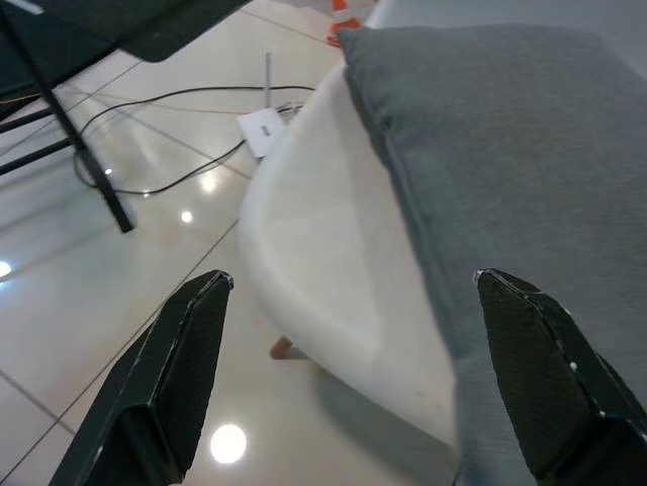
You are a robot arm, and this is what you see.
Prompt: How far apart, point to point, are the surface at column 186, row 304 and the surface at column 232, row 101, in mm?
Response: Somewhere around 1001 millimetres.

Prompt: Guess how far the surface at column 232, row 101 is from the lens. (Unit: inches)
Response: About 39.4 inches from the camera.

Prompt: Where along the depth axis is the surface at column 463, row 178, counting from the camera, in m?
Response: Depth: 0.309 metres.

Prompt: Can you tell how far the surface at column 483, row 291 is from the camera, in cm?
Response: 11.1 centimetres or so.

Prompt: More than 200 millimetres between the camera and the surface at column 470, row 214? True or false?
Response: True

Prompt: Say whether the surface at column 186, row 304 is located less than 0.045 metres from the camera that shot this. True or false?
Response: False

